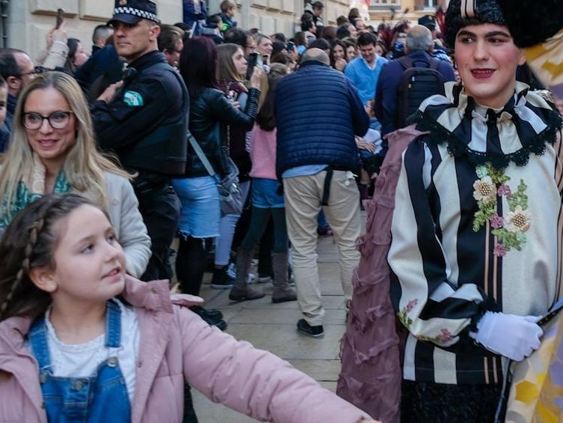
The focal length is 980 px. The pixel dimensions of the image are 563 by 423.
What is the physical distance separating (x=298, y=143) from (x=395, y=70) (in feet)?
8.61

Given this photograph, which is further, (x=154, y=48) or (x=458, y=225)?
(x=154, y=48)

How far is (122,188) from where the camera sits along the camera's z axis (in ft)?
13.5

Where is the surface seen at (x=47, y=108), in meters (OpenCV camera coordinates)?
(-0.89, -0.40, 3.90)

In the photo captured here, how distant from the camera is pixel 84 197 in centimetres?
275

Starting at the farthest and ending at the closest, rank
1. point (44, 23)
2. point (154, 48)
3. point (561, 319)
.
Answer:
point (44, 23) → point (154, 48) → point (561, 319)

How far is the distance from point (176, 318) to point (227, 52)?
559 centimetres

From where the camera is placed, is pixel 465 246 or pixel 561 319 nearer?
pixel 561 319

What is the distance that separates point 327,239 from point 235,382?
26.9ft

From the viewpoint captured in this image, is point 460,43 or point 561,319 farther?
point 460,43

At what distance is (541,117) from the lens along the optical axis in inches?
111

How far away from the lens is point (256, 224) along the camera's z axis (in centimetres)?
786

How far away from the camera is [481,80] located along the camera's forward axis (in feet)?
9.13

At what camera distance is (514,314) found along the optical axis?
2684 millimetres

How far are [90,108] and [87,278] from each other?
3176 millimetres

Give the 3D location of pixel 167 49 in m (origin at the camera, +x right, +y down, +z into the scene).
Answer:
(-0.85, -1.23, 7.52)

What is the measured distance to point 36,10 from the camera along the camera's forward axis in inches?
376

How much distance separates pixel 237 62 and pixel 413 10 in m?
38.0

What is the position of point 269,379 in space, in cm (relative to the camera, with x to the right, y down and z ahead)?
(-2, 39, 239)

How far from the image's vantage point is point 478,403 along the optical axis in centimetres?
282

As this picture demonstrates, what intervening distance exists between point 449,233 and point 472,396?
47cm

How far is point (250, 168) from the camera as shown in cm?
809

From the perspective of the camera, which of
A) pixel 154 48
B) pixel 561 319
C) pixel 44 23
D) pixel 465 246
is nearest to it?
pixel 561 319
